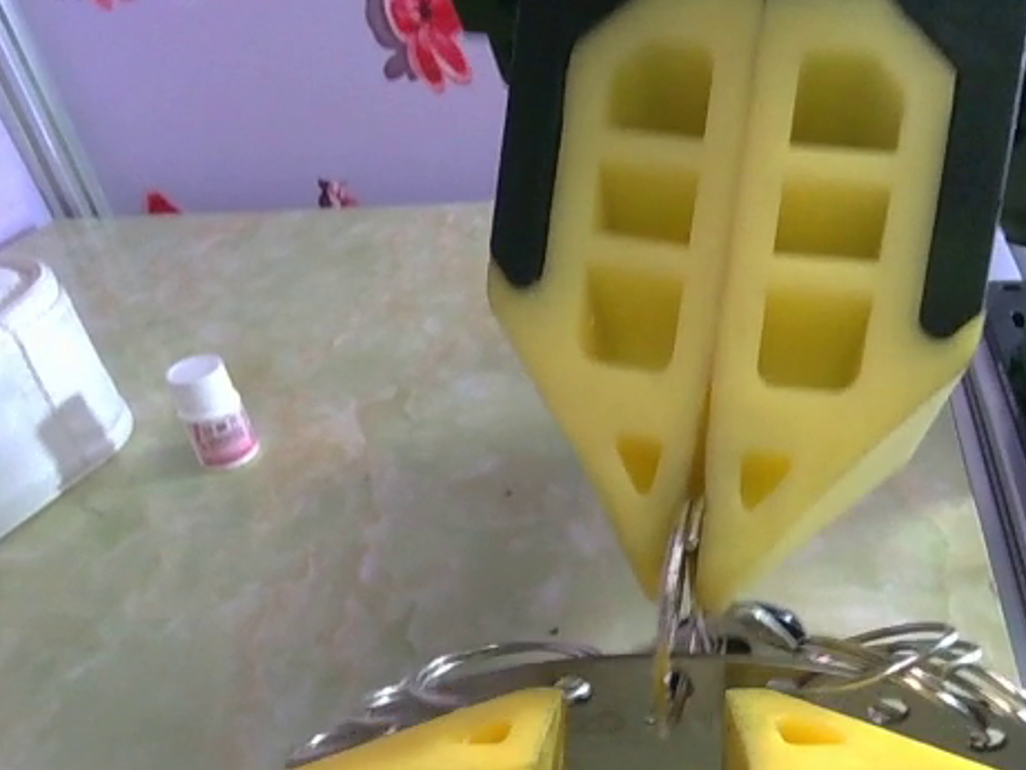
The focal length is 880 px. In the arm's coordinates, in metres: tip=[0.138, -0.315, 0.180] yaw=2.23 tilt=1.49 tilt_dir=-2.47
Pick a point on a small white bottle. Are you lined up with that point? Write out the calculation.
Small white bottle: at (203, 395)
Going straight down, the gripper lands at: (648, 713)
Gap right in the picture ≈ -0.217 m
Gap up in the picture ≈ 0.270 m
Picture right, in the arm's axes = (cos(yaw), sin(yaw)) = (cos(2.23), sin(2.23)) = (-0.612, 0.790)
Picture up, in the arm's axes = (-sin(yaw), cos(yaw)) = (-0.790, -0.612)
Move = gap right × picture right + gap up × picture up = -0.217 × (-0.612, 0.790) + 0.270 × (-0.790, -0.612) = (-0.080, -0.337) m
Goal = tip + move = (0.138, -0.315) + (-0.080, -0.337) = (0.058, -0.652) m
Length of the move = √((-0.080)² + (-0.337)²) = 0.346 m
Lined up (within 0.02 m)? 0.346 ≥ 0.02, so no
